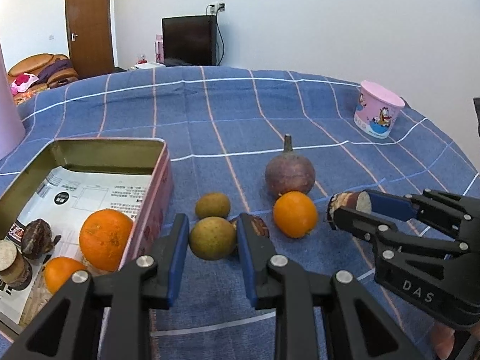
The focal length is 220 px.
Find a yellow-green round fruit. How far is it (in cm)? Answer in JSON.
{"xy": [213, 235], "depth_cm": 11.2}
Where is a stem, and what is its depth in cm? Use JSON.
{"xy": [288, 147], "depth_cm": 19.8}
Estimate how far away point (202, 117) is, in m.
0.34
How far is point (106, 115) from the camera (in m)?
0.33
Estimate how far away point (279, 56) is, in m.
1.19
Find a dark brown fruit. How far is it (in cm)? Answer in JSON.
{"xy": [290, 171], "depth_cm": 18.1}
